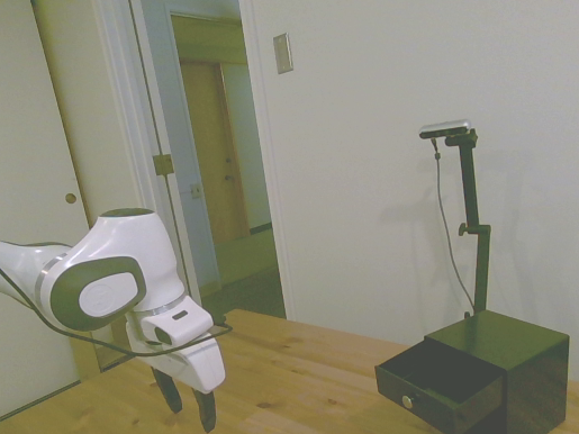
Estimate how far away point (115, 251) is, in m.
0.55
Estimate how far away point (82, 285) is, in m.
0.51
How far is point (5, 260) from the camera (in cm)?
55.2
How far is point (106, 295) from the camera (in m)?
0.53
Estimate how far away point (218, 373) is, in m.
0.61
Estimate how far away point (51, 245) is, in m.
0.61
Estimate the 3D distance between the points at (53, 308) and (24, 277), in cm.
9.1
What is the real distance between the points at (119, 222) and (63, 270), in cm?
8.8
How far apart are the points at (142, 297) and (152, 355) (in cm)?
15.5
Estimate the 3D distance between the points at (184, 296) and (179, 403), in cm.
21.6
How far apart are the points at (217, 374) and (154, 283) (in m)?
0.15
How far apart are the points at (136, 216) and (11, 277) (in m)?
0.17
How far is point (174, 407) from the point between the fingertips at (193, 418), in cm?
4.2
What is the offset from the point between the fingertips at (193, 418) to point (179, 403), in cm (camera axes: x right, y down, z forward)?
-3.0, -1.7, 2.4
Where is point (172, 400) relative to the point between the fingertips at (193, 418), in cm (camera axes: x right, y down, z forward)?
-3.8, -2.4, 1.4
